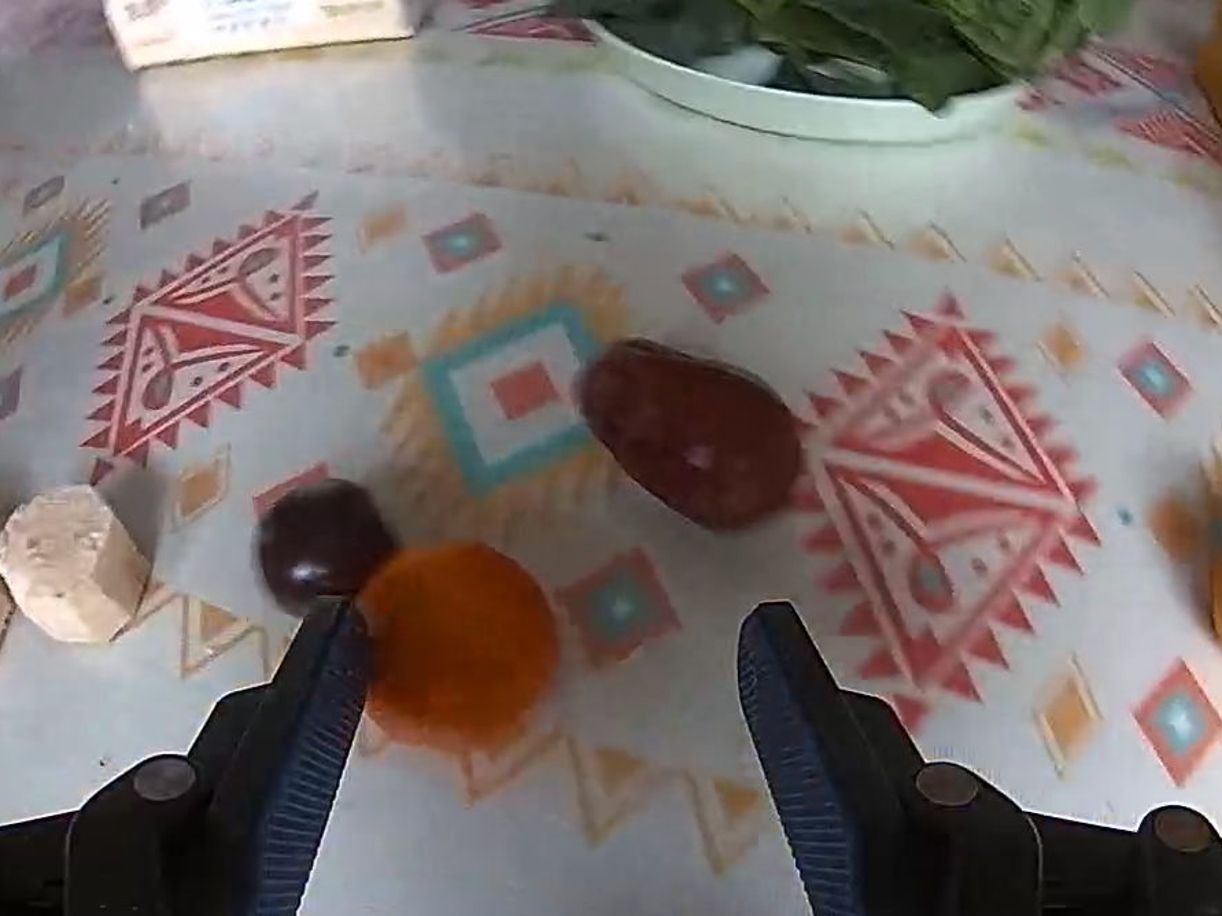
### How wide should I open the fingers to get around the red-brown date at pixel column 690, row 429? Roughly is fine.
0.03 meters

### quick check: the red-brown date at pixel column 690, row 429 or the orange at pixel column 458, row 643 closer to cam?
the orange

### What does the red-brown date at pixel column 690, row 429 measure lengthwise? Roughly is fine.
0.05 meters

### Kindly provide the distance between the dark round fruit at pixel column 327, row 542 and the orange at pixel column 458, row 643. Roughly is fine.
0.04 meters

